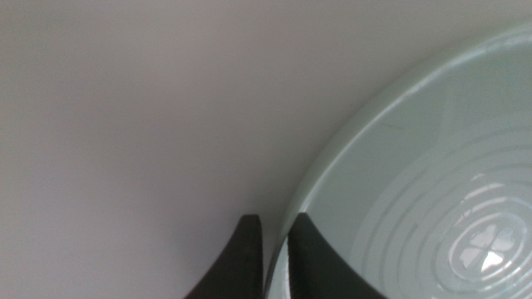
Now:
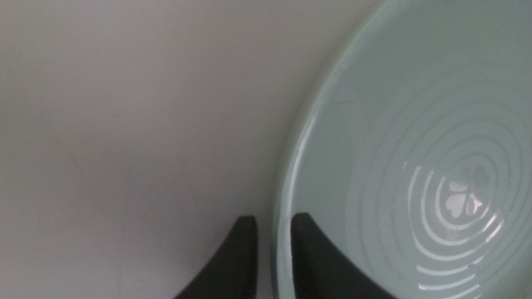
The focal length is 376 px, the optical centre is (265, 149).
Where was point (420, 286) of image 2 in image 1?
out of view
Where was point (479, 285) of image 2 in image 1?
out of view
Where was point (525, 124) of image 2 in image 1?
out of view
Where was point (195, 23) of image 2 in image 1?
out of view
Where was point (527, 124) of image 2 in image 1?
out of view
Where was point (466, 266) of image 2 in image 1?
out of view
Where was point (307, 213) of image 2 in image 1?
on the gripper
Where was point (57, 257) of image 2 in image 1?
out of view
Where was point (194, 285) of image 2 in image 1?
on the gripper
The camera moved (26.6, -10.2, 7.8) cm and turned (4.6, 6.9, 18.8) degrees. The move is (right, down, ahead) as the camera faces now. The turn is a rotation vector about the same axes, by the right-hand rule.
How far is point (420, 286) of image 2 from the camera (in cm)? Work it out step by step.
Same point in image 1: out of view, so can't triangulate
Depth by eye ≈ 15.2 cm
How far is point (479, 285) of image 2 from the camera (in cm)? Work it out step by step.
Same point in image 1: out of view, so can't triangulate
Depth by eye ≈ 16.7 cm
